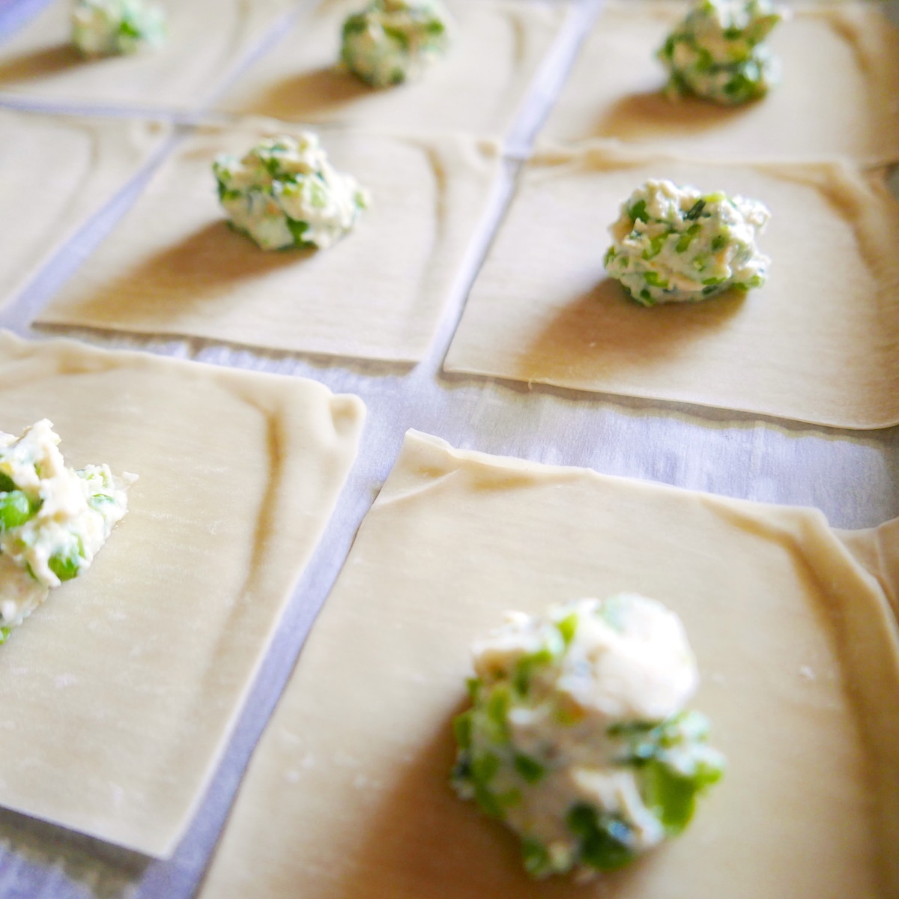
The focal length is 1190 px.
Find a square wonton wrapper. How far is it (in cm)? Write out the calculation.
Location: (293, 285)
Opposite edges: (37, 318), (476, 224)
Apparent span = sqrt((476 - 37)^2 + (318 - 224)^2) = 449 px
Physical span: about 8.8 cm
Distance from the camera = focal length * physical span / apparent span = 1190 * 8.8 / 449 = 23.3 cm
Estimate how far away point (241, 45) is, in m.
0.303
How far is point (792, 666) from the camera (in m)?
0.168
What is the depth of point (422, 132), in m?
0.260
